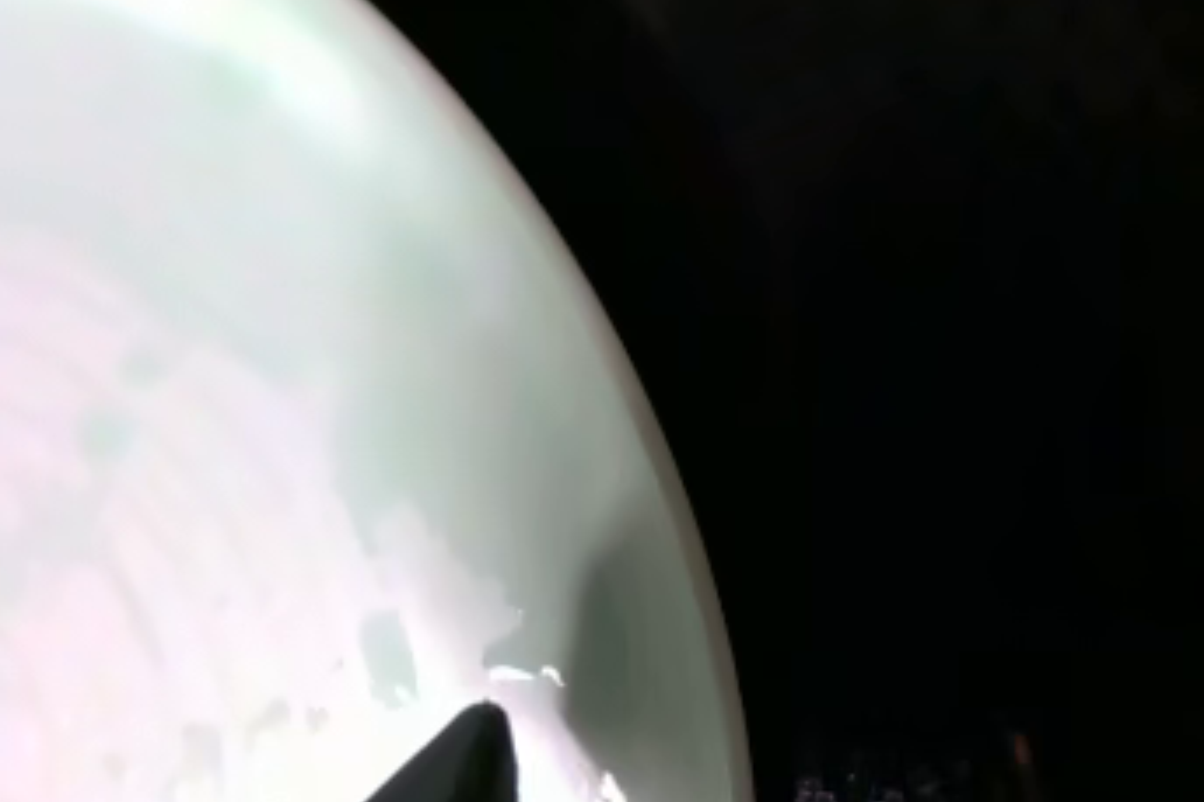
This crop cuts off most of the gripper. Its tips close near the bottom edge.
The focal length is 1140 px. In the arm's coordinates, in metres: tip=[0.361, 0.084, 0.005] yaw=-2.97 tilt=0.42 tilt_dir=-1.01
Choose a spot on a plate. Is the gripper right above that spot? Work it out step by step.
Plate: at (33, 457)
Spot straight below the gripper: (735, 769)
Offset right in the image ~ -0.078 m
Offset up in the image ~ 0.026 m
Image right, in the arm's axes = (cos(yaw), sin(yaw)) = (cos(-2.97), sin(-2.97)) = (-0.985, -0.171)
Image up, in the arm's axes = (-sin(yaw), cos(yaw)) = (0.171, -0.985)
Move = offset right * image right + offset up * image up = -0.078 * (-0.985, -0.171) + 0.026 * (0.171, -0.985) = (0.081, -0.012) m
Goal = tip + move = (0.361, 0.084) + (0.081, -0.012) = (0.442, 0.072) m
Distance to move = sqrt(0.081**2 + (-0.012)**2) = 0.082 m
Lined up (within 0.02 m)? 0.082 >= 0.02, so no
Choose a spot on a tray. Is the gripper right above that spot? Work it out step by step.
Tray: at (141, 457)
Spot straight below the gripper: (735, 769)
Offset right in the image ~ -0.065 m
Offset up in the image ~ 0.025 m
Image right, in the arm's axes = (cos(yaw), sin(yaw)) = (cos(-2.97), sin(-2.97)) = (-0.985, -0.171)
Image up, in the arm's axes = (-sin(yaw), cos(yaw)) = (0.171, -0.985)
Move = offset right * image right + offset up * image up = -0.065 * (-0.985, -0.171) + 0.025 * (0.171, -0.985) = (0.068, -0.014) m
Goal = tip + move = (0.361, 0.084) + (0.068, -0.014) = (0.429, 0.070) m
Distance to move = sqrt(0.068**2 + (-0.014)**2) = 0.069 m
Lined up (within 0.02 m)? 0.069 >= 0.02, so no
